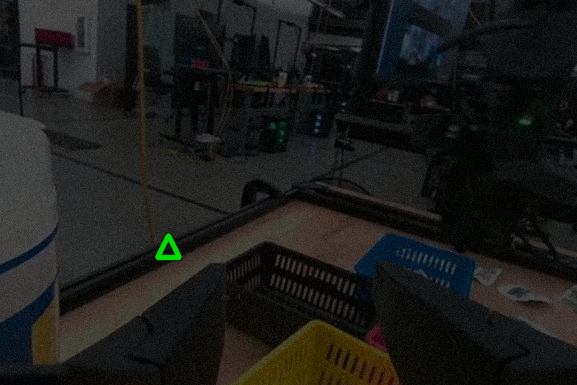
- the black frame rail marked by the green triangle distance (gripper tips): 418 mm
